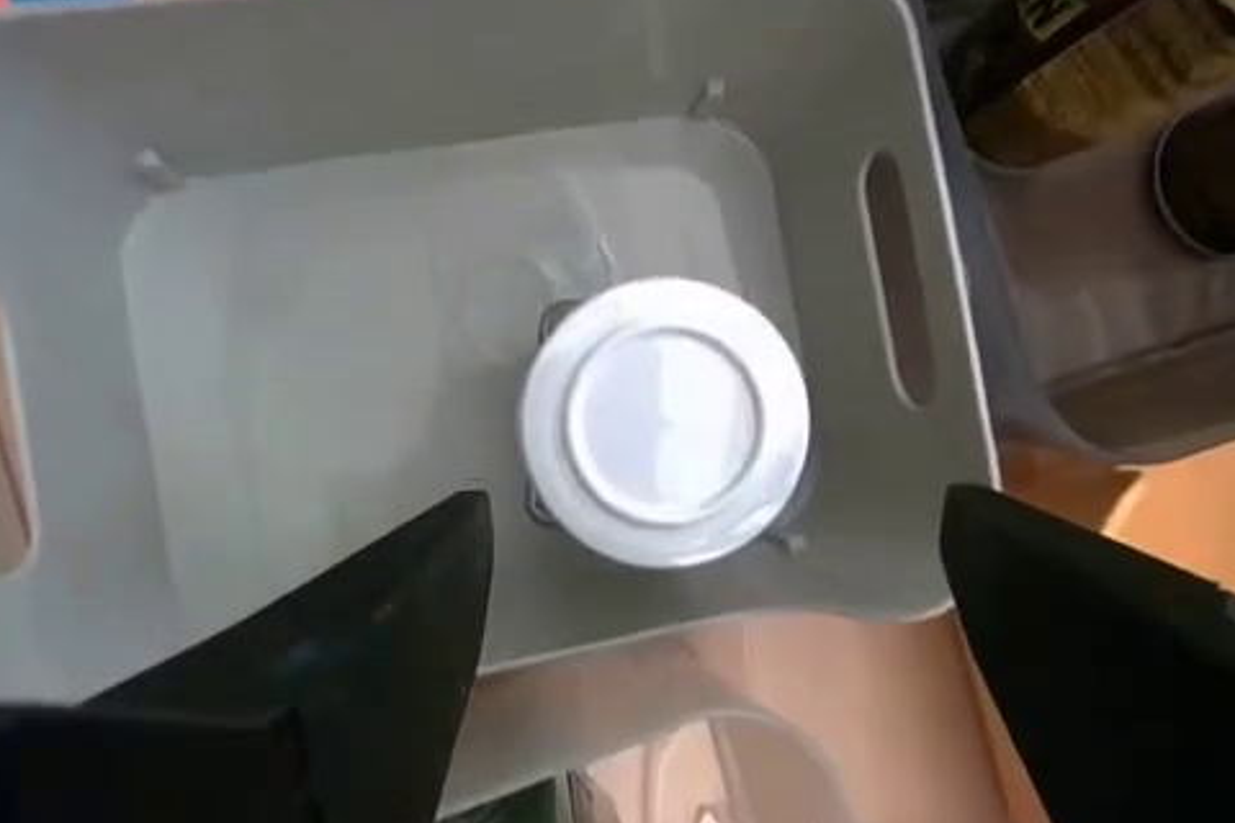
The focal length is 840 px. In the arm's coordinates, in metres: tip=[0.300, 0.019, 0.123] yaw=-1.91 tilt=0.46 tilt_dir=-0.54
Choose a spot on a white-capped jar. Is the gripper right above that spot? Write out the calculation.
White-capped jar: at (665, 428)
Where the gripper would land: (685, 517)
Gap right in the image ≈ -0.003 m
Gap up in the image ≈ 0.015 m
Image right, in the arm's axes = (cos(yaw), sin(yaw)) = (cos(-1.91), sin(-1.91)) = (-0.333, -0.943)
Image up, in the arm's axes = (-sin(yaw), cos(yaw)) = (0.943, -0.333)
Move = gap right · image right + gap up · image up = -0.003 · (-0.333, -0.943) + 0.015 · (0.943, -0.333) = (0.015, -0.002) m
Goal = tip + move = (0.300, 0.019) + (0.015, -0.002) = (0.315, 0.017) m
Distance to move = √(0.015² + (-0.002)²) = 0.015 m
Lined up (within 0.02 m)? 0.015 < 0.02, so yes
